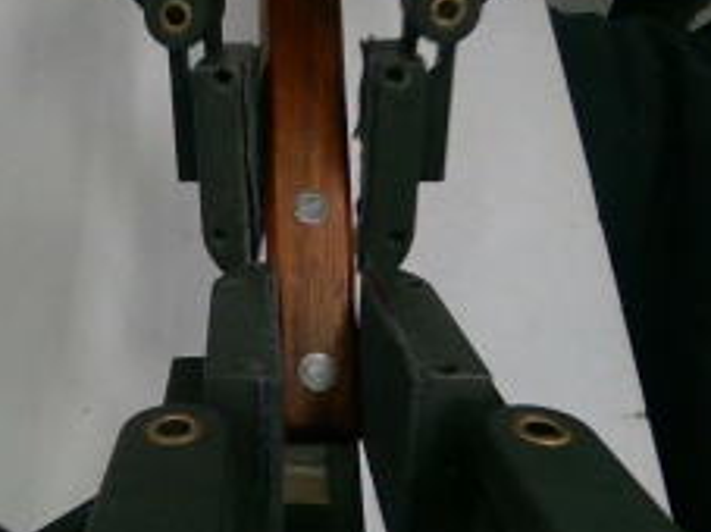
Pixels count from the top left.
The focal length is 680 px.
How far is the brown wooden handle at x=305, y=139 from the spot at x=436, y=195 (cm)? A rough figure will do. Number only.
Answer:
9
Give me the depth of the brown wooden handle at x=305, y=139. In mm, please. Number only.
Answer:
101
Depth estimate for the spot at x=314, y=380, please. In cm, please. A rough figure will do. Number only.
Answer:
9
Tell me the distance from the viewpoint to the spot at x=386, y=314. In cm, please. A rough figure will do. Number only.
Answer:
9
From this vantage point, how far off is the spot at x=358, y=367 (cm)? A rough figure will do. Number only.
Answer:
9
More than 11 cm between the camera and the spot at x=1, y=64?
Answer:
yes
